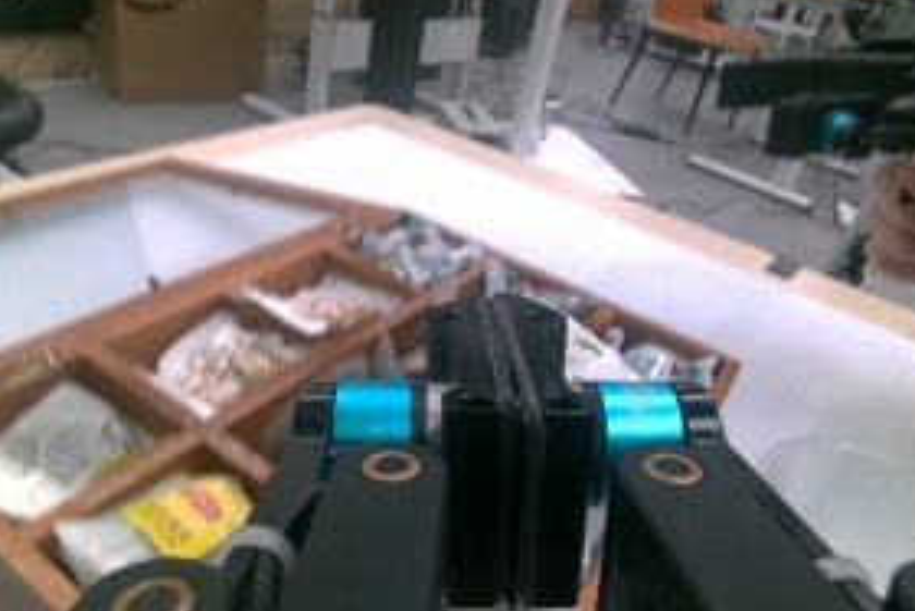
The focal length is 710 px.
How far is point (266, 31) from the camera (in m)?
2.506
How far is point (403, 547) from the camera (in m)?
0.062
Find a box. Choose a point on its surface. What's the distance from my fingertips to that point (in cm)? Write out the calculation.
Where the fingertips would meet: pixel (488, 396), depth ≈ 11.4 cm
Box: pixel (181, 8), depth ≈ 229.4 cm
Forward = object depth - fingertip depth = 229.4 - 11.4 = 218.0 cm
Right of the fingertips ≈ -81.3 cm
Down from the fingertips ≈ -111.9 cm
Total distance = √(forward² + right² + down²) = √(218.0² + (-81.3)² + (-111.9)²) = 258.2 cm
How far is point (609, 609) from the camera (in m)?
0.080
